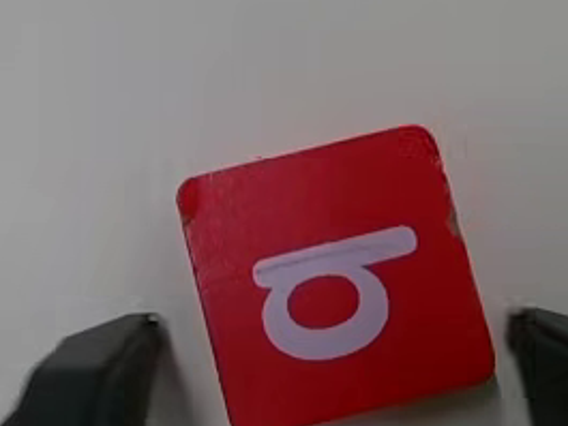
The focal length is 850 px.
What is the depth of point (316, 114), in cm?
10.8
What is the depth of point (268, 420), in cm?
9.3
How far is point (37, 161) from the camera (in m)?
0.11
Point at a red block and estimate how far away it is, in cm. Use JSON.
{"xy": [339, 298], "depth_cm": 9.5}
